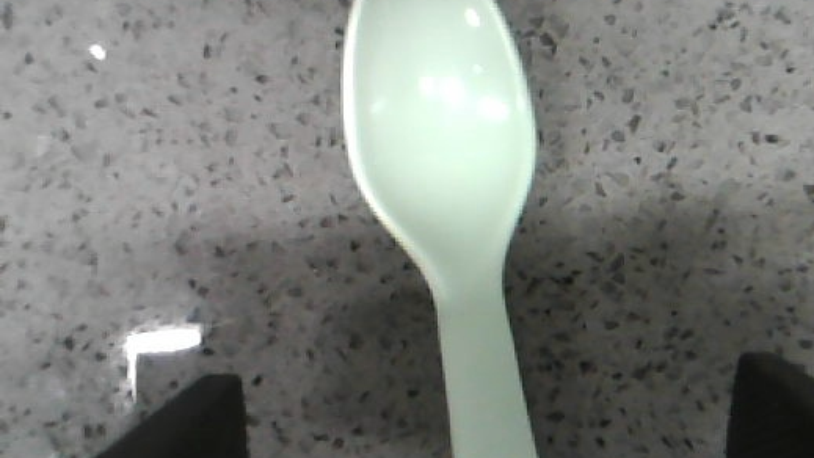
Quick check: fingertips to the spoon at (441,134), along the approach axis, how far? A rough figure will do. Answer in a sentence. Along the tool axis, the spoon at (441,134) sits beyond the tool tip by 3 cm.
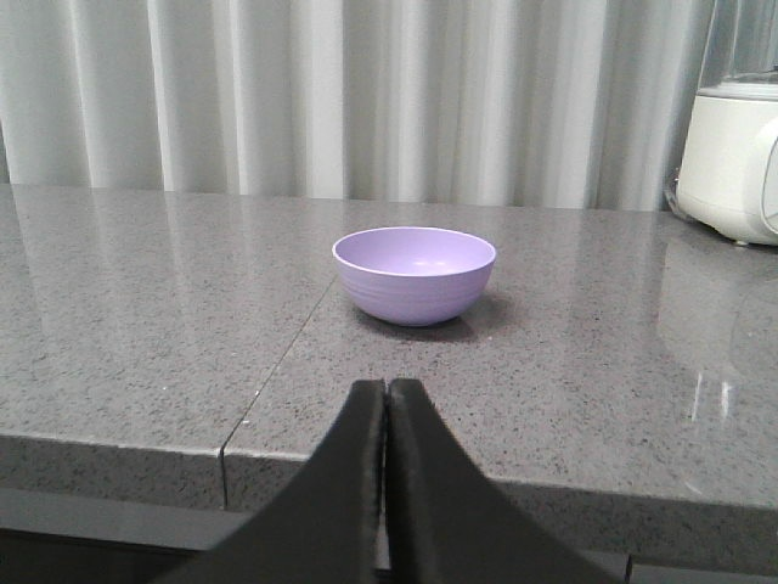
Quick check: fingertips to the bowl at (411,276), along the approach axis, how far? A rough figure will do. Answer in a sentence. Along the tool axis, the bowl at (411,276) sits beyond the tool tip by 30 cm.
